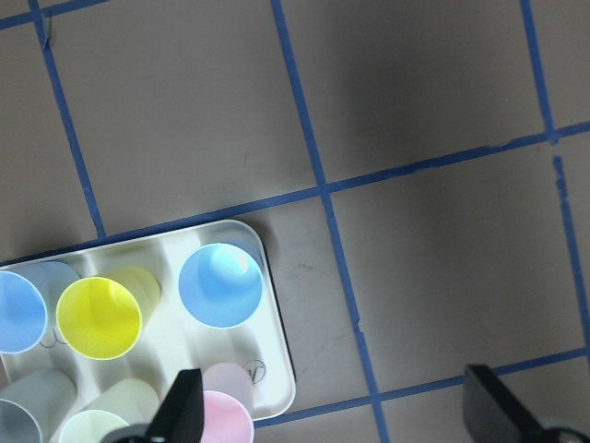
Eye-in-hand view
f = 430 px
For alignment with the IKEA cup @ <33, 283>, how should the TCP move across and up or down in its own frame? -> 9.8 inches left; 0.8 inches down
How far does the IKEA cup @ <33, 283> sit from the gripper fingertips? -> roughly 12.9 inches
